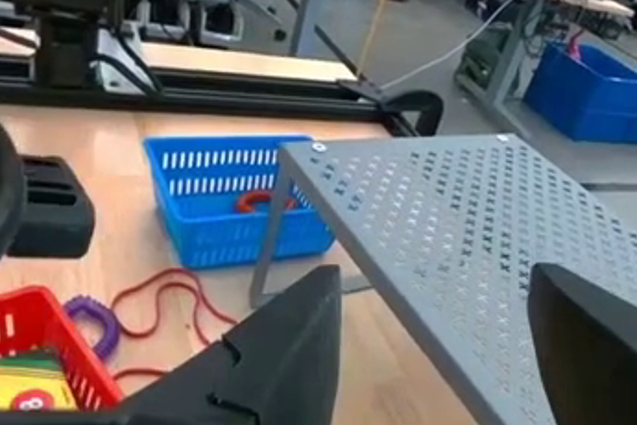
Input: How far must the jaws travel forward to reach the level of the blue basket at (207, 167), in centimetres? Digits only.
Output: 39.2
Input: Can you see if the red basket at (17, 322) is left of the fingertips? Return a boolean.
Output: true
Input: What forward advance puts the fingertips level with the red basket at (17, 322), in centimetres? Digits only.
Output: 17.6
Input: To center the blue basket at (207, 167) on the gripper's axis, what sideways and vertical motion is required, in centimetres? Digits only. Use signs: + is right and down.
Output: -15.7, 11.1
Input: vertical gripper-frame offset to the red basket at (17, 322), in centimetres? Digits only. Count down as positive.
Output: 12.5
